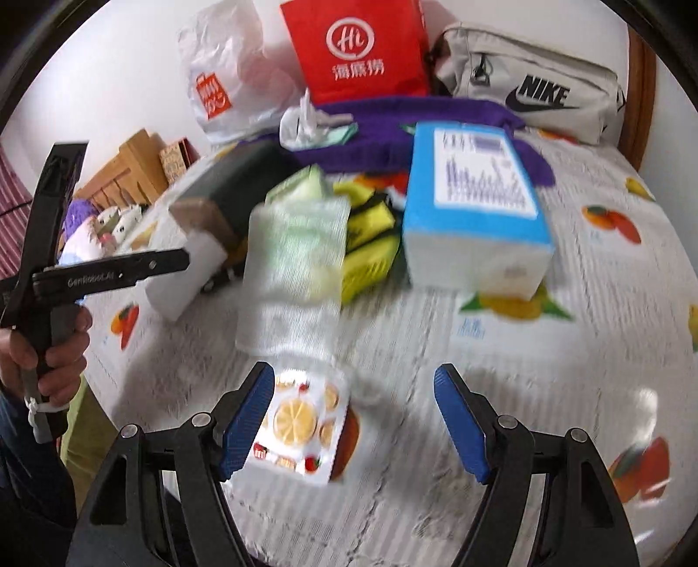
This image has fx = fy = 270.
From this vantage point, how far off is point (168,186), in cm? 78.5 centimetres
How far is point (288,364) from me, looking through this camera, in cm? 16.4 centimetres
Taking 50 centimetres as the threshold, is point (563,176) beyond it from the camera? no
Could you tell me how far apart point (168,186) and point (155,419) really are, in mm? 993 millimetres
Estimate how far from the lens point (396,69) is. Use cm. 32.7 centimetres
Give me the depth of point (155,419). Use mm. 151 millimetres
